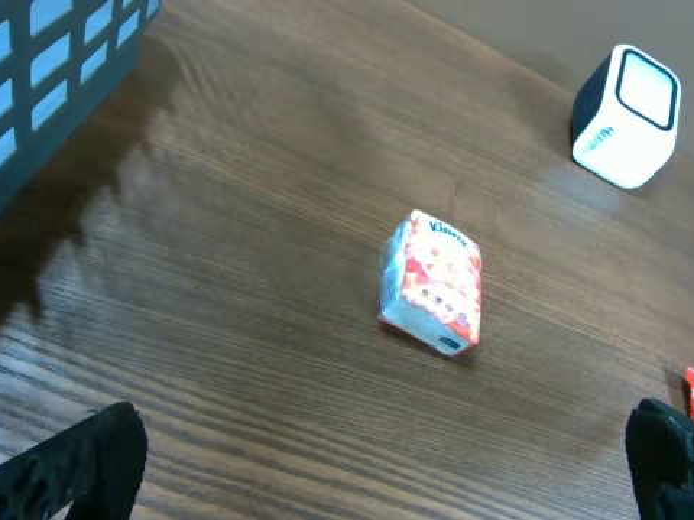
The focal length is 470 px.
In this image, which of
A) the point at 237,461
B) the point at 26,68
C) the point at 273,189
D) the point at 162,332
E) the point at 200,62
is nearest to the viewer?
the point at 26,68

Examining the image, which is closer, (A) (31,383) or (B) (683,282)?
(A) (31,383)

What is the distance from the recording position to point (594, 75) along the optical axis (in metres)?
0.478

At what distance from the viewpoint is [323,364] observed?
0.238 m

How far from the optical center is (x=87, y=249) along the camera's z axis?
0.231 meters

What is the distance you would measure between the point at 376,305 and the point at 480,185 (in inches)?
6.45

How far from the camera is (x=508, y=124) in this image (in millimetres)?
452

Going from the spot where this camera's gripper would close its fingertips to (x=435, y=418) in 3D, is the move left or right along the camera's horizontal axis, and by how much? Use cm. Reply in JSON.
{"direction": "right", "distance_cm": 3.9}

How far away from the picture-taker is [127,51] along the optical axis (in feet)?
0.890

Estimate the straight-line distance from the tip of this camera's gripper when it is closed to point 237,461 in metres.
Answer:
0.127

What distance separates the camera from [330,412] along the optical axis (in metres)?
0.225

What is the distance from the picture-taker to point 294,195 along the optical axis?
0.971 ft

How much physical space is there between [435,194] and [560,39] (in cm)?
33.7

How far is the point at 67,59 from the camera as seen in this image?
0.199 meters

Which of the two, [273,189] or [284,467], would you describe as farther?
[273,189]

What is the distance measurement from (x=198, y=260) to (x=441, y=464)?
0.160 m

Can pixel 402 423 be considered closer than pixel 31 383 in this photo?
No

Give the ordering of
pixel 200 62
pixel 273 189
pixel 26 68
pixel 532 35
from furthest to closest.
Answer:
pixel 532 35 → pixel 200 62 → pixel 273 189 → pixel 26 68

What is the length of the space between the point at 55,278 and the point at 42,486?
0.562 feet

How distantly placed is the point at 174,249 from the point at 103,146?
76mm

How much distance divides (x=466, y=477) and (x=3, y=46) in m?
0.251

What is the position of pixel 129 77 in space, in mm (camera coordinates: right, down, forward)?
(-135, -115, 306)

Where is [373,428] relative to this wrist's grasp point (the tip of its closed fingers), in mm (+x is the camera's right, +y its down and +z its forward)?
(6, 48, 132)

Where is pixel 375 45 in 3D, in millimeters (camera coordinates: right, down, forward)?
(28, -205, 446)

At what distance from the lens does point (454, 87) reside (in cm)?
45.5

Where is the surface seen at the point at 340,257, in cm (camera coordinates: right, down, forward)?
(-0.3, -0.1, 28.1)

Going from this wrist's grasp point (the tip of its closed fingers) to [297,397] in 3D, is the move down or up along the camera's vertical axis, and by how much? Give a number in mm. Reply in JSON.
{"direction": "down", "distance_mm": 31}
